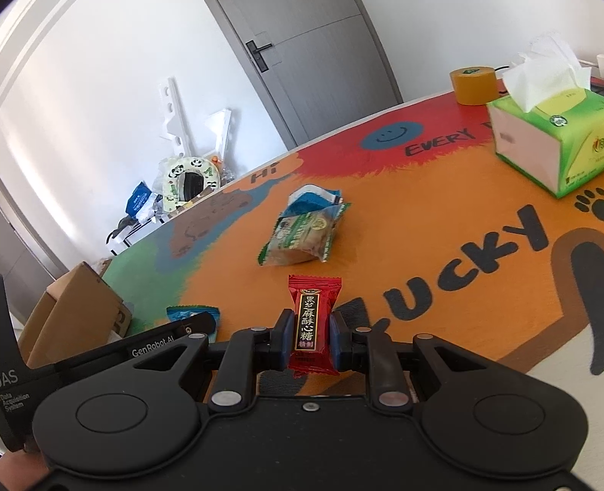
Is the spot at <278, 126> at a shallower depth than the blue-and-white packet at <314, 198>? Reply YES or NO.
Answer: NO.
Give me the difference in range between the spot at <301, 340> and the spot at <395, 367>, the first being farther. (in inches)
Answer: ~2.1 inches.
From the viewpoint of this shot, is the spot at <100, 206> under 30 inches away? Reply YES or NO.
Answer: NO.
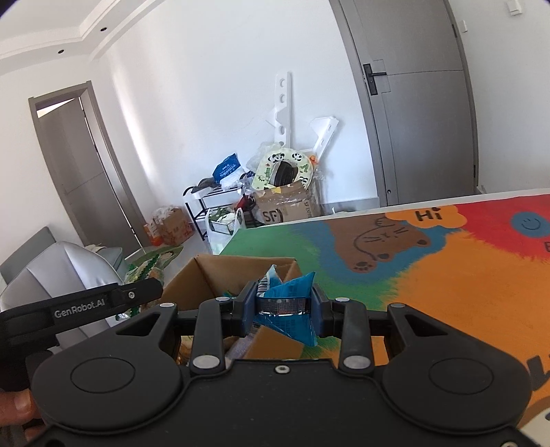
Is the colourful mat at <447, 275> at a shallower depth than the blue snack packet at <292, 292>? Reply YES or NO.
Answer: NO.
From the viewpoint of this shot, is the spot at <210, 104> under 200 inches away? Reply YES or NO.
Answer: YES.
